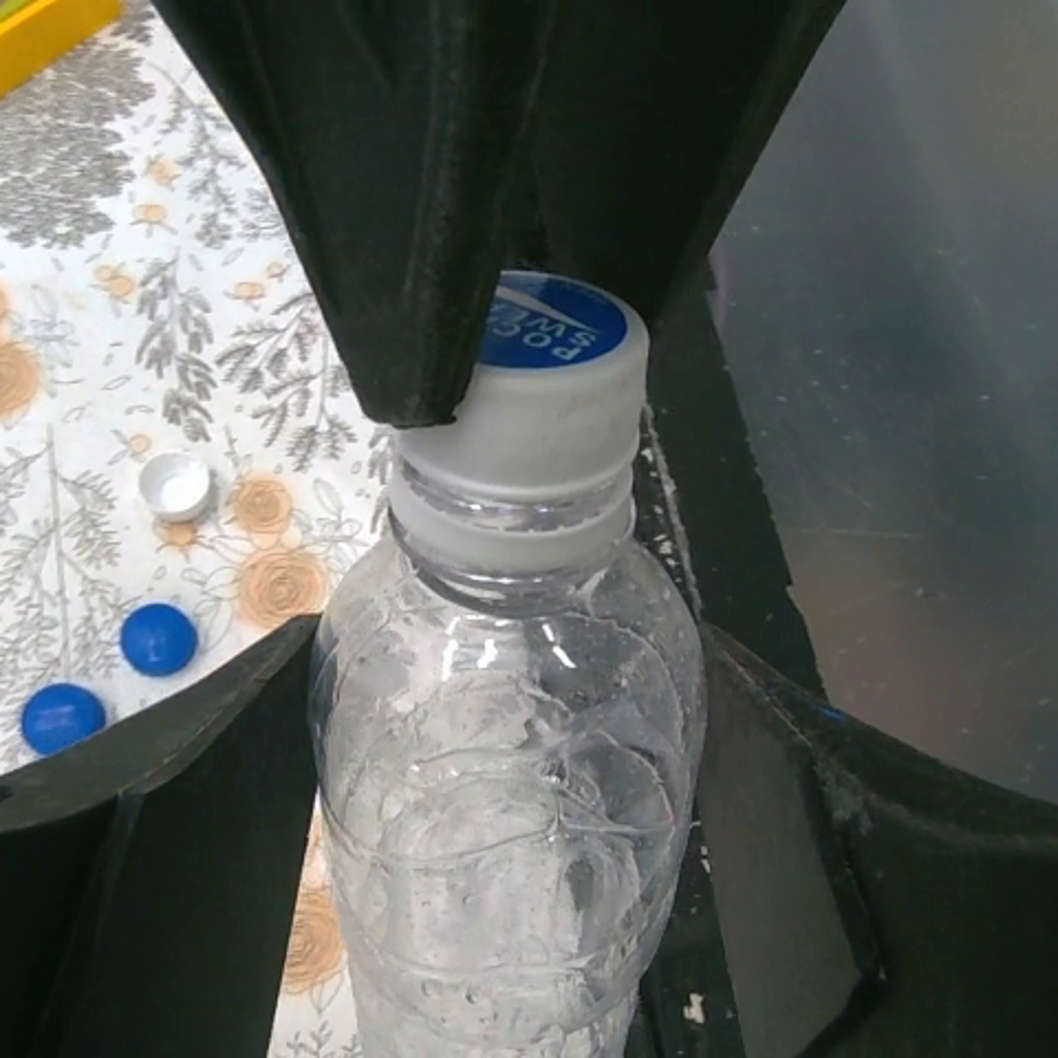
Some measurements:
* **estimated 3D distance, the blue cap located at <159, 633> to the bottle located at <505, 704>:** 29.6 cm.
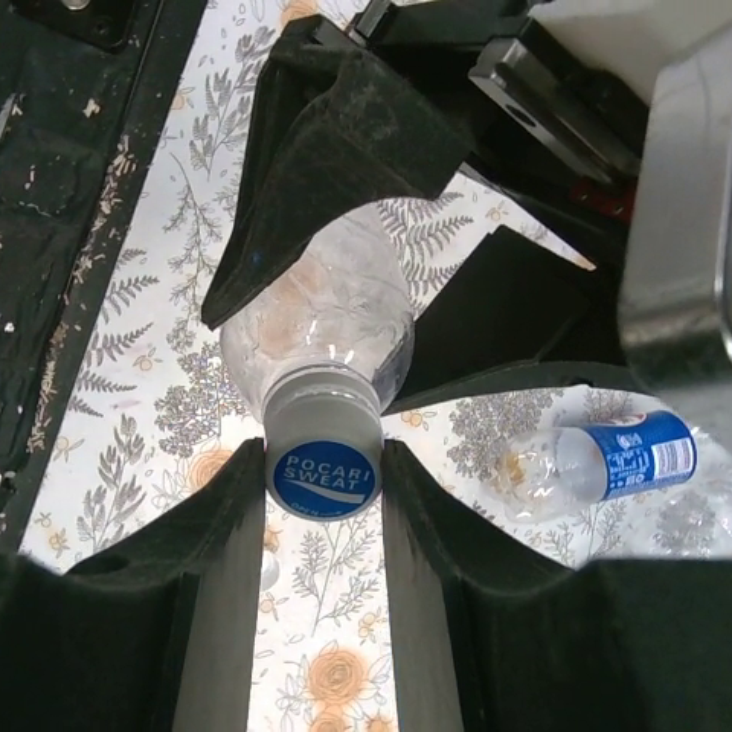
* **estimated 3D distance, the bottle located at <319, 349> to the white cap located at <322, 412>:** 2.8 cm.
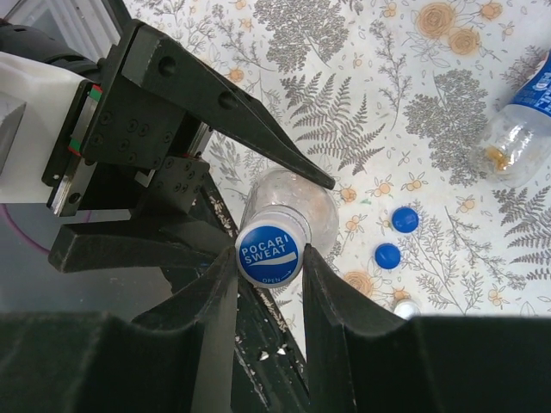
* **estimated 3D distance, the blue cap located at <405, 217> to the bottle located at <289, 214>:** 28.1 cm.
